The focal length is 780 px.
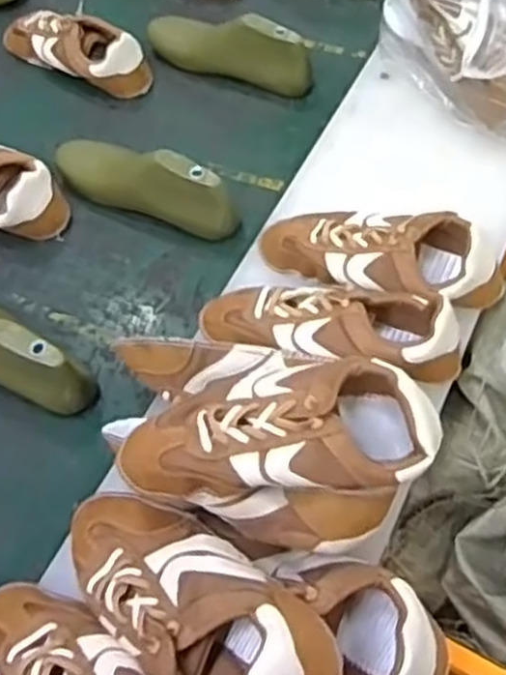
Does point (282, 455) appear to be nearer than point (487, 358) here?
Yes

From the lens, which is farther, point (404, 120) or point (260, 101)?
point (260, 101)

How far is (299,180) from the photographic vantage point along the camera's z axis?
875 millimetres

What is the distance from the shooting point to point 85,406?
0.779 meters

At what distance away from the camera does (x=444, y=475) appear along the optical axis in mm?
759

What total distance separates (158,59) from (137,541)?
70.4 centimetres

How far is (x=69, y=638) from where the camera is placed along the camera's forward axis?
58.3 cm

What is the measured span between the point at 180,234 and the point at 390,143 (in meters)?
0.269

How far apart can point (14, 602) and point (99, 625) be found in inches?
2.88

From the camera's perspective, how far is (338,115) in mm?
920

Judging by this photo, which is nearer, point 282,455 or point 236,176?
point 282,455

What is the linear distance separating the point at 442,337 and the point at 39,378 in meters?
0.370

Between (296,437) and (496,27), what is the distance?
1.623ft

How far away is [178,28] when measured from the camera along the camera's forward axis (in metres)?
1.019

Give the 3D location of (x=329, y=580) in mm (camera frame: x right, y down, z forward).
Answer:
(57, 179, 584)

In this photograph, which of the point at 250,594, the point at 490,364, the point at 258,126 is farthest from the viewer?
the point at 258,126

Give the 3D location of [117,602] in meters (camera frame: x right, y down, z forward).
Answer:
(-0.099, 0.193, 0.582)

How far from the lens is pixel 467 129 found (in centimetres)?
89.0

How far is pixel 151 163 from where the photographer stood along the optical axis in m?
0.858

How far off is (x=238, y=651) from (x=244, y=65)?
724mm

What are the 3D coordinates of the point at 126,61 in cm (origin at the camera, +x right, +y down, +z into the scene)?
(-16.4, -36.1, 100.1)

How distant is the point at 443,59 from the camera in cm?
85.6

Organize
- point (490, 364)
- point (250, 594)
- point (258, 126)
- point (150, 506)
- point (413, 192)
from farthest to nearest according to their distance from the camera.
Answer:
point (258, 126), point (413, 192), point (490, 364), point (150, 506), point (250, 594)
